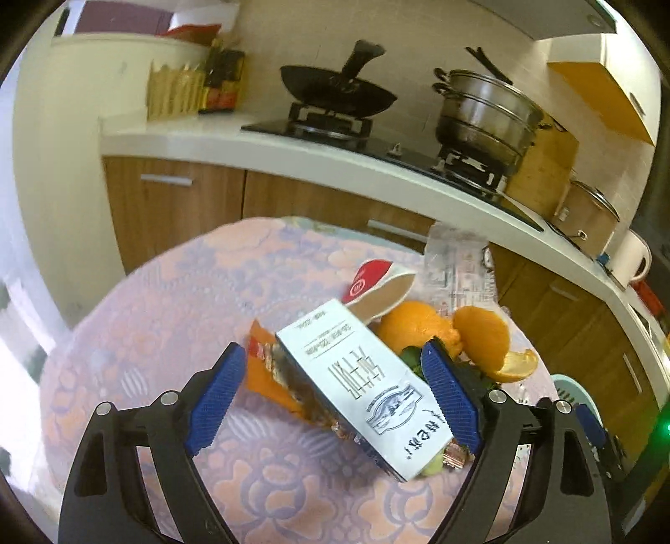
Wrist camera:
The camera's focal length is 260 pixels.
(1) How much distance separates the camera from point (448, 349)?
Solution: Roughly 0.204 metres from the viewpoint.
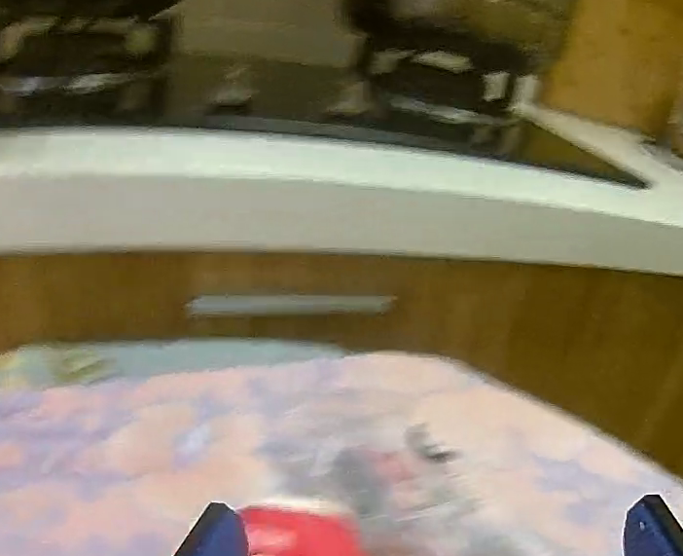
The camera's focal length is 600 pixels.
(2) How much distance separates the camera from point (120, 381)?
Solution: Roughly 0.319 metres from the viewpoint.
